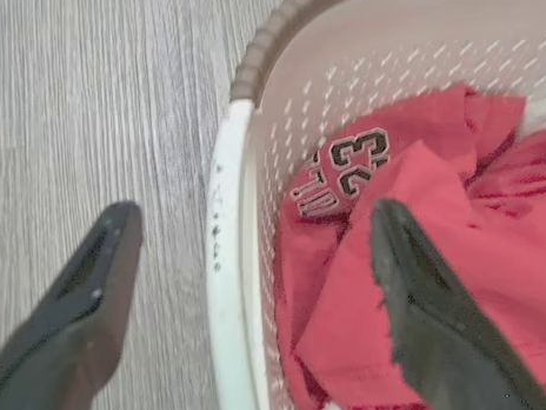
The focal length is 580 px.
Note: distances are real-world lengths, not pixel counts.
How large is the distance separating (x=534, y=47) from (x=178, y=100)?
20.8 cm

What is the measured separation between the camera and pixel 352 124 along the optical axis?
292 mm

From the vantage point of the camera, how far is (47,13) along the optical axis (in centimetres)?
37.3

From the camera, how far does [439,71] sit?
0.881 ft

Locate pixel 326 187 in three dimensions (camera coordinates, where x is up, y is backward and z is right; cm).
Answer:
(0.9, -29.3, 2.7)

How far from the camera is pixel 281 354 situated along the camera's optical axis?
0.936ft

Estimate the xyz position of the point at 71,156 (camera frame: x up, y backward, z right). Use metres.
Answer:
(0.030, -0.349, -0.123)

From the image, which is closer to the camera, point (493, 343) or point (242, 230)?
point (493, 343)

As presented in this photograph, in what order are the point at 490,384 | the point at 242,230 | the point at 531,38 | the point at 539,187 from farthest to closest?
1. the point at 539,187
2. the point at 531,38
3. the point at 242,230
4. the point at 490,384

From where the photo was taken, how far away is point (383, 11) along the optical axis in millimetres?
230

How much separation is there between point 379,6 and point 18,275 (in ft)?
0.805

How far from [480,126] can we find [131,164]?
201 mm

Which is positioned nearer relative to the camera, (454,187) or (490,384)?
(490,384)

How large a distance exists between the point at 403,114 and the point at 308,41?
81 mm

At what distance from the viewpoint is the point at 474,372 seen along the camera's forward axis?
0.075 metres

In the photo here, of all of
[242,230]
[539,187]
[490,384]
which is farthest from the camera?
[539,187]

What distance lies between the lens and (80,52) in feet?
1.202

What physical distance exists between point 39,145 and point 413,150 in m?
0.225

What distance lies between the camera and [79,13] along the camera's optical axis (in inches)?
14.72

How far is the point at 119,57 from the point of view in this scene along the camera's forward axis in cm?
36.7

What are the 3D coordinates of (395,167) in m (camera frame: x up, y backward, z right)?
(0.018, -0.264, 0.056)

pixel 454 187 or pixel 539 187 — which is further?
pixel 539 187

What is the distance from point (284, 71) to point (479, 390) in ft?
0.546
